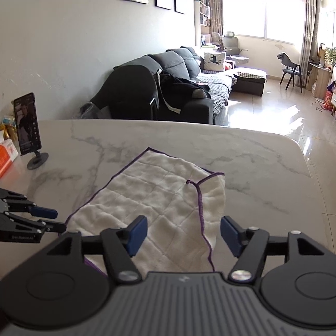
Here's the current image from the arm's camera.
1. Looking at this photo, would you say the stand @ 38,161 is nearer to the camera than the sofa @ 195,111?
yes
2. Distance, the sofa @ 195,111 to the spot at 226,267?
1.133 meters
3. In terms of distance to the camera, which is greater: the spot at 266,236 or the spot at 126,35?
the spot at 126,35
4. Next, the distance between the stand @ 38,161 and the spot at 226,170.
0.539 meters
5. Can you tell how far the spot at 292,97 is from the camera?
2.912 meters
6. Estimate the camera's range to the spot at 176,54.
2.162 meters
